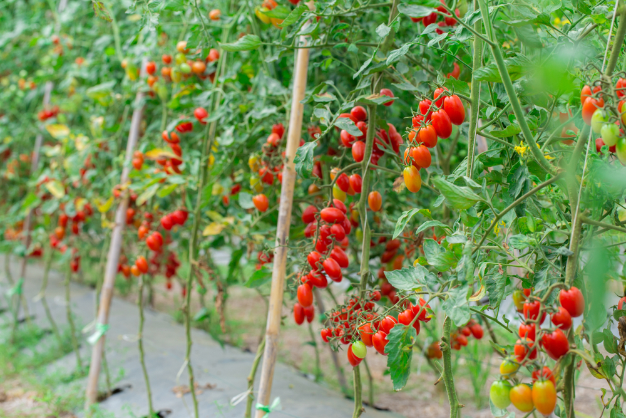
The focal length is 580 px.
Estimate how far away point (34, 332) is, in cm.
271.7
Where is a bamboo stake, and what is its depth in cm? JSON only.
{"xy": [112, 253], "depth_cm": 210.0}
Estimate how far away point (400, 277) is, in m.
1.141
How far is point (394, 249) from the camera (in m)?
1.606
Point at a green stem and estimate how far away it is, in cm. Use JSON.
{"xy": [70, 316], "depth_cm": 232.7}
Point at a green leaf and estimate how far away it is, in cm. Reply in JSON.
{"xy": [400, 353], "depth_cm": 110.4}
